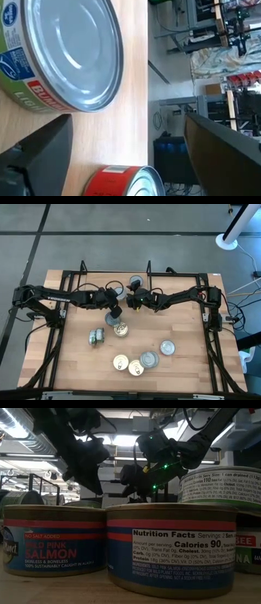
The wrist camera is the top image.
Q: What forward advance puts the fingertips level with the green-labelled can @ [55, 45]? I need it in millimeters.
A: 14 mm.
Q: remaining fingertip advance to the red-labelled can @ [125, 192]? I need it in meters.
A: 0.015 m.
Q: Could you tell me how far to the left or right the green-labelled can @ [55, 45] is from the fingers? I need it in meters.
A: Left 0.031 m.
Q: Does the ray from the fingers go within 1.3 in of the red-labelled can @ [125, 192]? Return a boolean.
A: False
